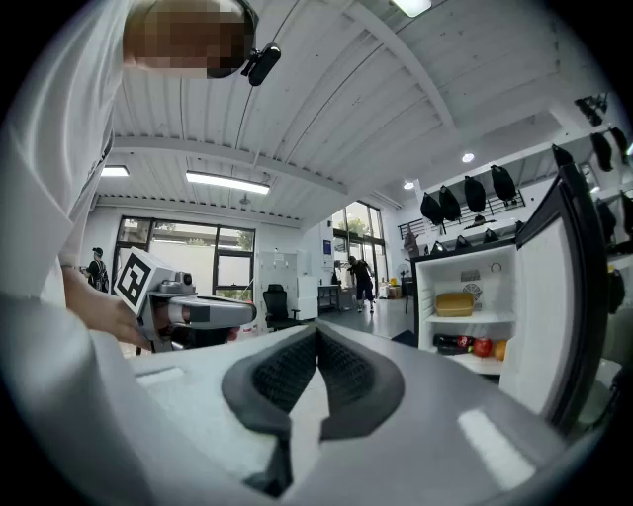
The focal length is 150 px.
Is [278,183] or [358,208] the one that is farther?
[358,208]

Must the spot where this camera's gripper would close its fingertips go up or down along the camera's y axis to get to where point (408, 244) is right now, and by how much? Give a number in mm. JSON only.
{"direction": "up", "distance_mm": 112}

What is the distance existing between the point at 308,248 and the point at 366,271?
1754 mm

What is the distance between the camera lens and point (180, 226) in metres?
2.773

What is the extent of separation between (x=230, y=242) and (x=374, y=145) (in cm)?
360.3

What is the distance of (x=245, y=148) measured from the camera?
66.68 inches

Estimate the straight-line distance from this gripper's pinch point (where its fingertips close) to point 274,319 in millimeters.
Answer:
2926

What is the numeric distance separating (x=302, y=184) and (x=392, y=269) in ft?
17.008

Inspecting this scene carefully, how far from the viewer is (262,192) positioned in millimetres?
2153

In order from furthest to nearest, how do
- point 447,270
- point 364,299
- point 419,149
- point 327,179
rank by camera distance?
point 364,299
point 327,179
point 419,149
point 447,270

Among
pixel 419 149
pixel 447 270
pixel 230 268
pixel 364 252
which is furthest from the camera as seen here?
pixel 364 252

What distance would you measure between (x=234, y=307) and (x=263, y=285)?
121.77 inches

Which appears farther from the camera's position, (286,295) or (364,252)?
(364,252)

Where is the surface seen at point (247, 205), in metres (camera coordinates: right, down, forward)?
(-1.628, -1.057, 3.204)

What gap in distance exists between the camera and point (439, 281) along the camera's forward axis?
0.605 meters

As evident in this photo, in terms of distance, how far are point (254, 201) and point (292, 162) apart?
57.15 inches

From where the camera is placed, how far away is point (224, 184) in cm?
182.7

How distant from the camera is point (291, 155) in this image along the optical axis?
189.8 cm

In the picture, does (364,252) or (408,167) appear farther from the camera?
(364,252)

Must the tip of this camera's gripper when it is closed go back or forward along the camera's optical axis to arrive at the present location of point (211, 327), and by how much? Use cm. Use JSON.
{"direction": "forward", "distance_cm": 3.5}

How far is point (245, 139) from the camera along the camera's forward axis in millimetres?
1559

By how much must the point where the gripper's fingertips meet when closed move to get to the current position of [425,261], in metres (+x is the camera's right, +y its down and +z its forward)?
(0.431, -0.010, 0.406)

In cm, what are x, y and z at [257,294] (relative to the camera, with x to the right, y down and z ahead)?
(-134.2, 97.2, 312.6)

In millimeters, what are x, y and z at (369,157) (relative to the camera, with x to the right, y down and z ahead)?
(774, -1399, 1969)

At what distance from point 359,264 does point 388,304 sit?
1699 mm

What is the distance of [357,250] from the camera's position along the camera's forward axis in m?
5.393

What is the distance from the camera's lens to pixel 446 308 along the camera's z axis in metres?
0.500
